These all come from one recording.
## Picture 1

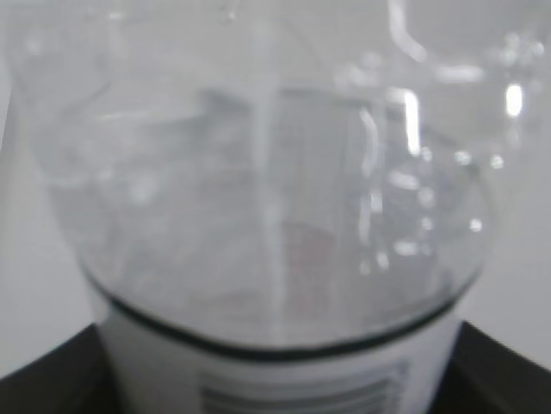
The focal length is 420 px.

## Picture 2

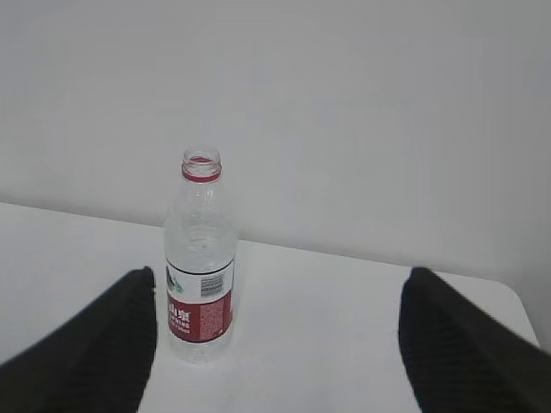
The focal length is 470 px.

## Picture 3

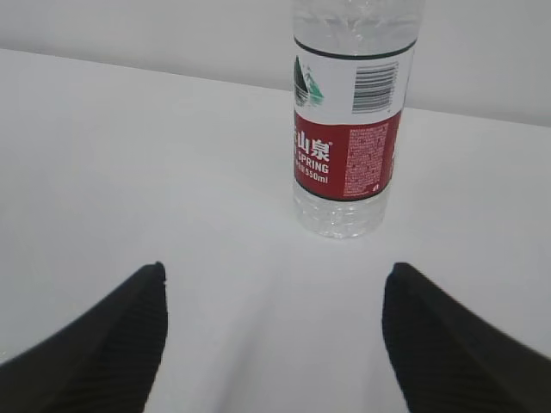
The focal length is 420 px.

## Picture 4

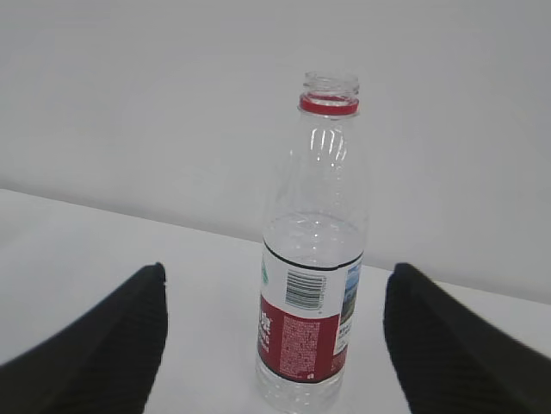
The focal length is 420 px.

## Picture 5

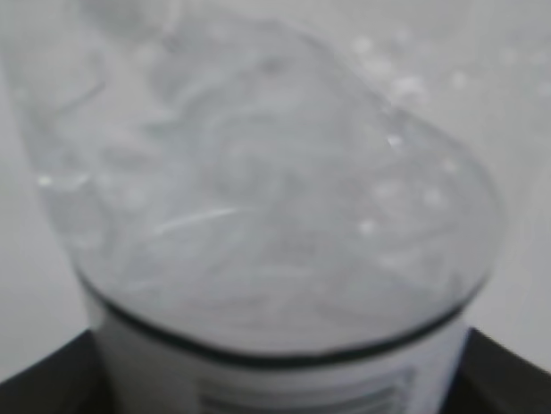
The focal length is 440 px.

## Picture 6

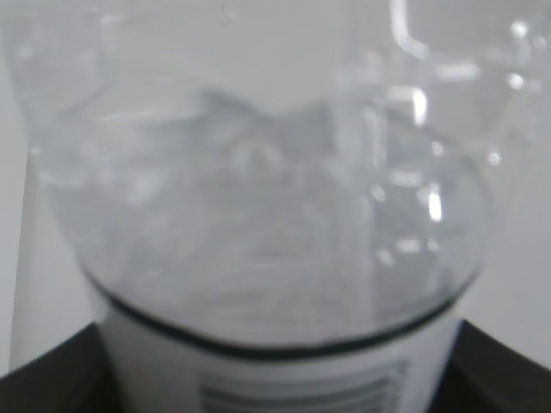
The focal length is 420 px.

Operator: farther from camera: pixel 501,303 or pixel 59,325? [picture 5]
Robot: Pixel 501,303.
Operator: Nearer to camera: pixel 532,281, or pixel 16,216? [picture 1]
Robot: Pixel 532,281.
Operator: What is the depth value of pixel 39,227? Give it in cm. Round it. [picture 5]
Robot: Approx. 34 centimeters.
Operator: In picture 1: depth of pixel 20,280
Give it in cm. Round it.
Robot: Approx. 38 centimeters.
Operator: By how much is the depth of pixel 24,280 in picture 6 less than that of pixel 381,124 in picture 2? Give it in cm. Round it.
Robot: 11 centimeters.
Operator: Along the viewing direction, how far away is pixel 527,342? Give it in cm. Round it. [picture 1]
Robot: Approx. 25 centimeters.
